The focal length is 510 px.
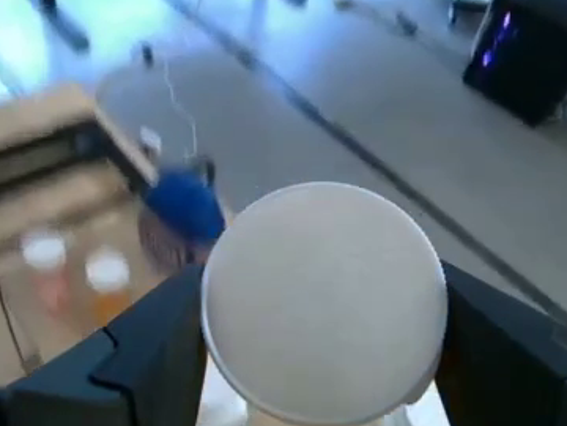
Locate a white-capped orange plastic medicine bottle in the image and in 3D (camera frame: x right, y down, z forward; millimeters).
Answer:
(325, 306), at (7, 17, 92)

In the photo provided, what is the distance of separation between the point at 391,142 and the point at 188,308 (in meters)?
2.231

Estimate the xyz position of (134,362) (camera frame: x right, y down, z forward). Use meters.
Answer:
(-0.019, 0.019, 0.064)

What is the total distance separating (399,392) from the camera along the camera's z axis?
0.089 meters

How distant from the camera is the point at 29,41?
7.285ft

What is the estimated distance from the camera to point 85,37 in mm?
2313

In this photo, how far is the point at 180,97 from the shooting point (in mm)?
2171

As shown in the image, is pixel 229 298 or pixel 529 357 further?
pixel 229 298

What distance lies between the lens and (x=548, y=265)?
1927 mm

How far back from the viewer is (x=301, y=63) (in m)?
2.530

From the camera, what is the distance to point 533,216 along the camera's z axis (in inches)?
82.50

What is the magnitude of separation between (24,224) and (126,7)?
2311 mm

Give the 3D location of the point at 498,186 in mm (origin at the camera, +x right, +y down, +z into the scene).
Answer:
(912, -112, 2184)

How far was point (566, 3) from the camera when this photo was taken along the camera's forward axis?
7.755ft

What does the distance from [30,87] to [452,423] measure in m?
2.245

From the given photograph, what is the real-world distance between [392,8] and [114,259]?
319.5cm

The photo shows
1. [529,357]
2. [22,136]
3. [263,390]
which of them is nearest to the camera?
[529,357]

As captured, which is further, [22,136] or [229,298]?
[22,136]
